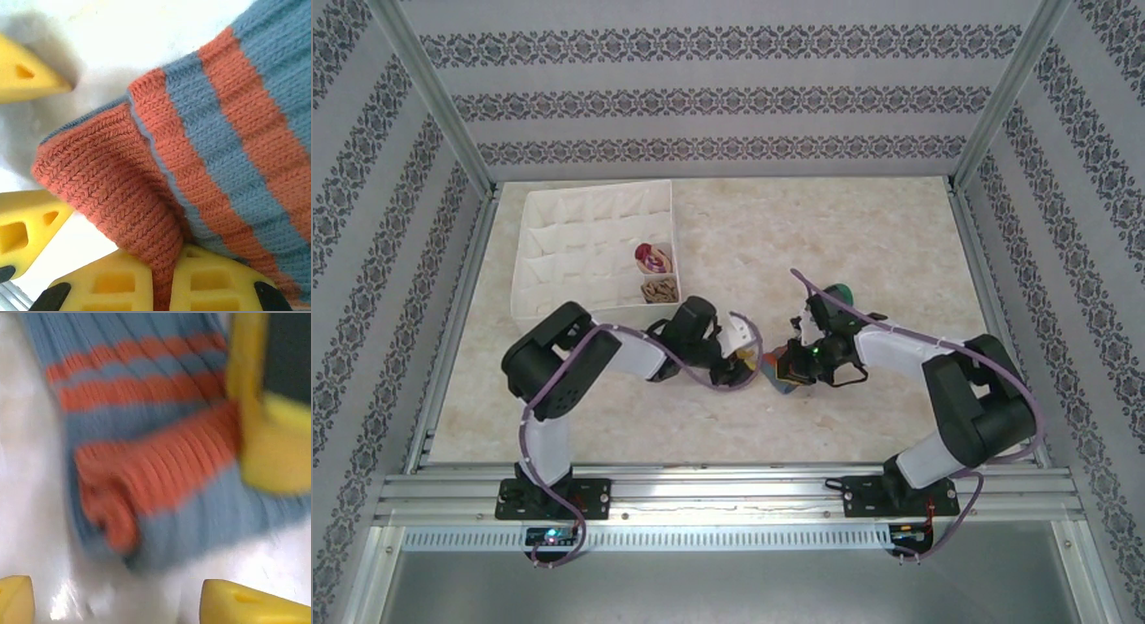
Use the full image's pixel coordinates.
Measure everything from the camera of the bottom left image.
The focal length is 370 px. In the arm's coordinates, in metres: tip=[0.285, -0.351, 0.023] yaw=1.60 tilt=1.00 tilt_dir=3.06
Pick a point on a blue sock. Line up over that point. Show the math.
Blue sock: pixel (139, 412)
Where the gripper would land: (112, 602)
Gap right in the picture: about 0.005 m
Gap up in the picture: about 0.052 m
Picture right, in the arm's axes = (cos(yaw), sin(yaw)) = (cos(1.60), sin(1.60)) = (-0.029, 1.000)
Picture up, in the arm's axes = (-sin(yaw), cos(yaw)) = (-1.000, -0.029)
Move = gap right * picture right + gap up * picture up = 0.005 * (-0.029, 1.000) + 0.052 * (-1.000, -0.029) = (-0.052, 0.003) m
Target = tip + move = (0.285, -0.351) + (-0.052, 0.003) = (0.233, -0.348) m
Distance to move = sqrt((-0.052)^2 + 0.003^2) = 0.052 m
Lined up to begin with (within 0.02 m)? 0.052 >= 0.02, so no
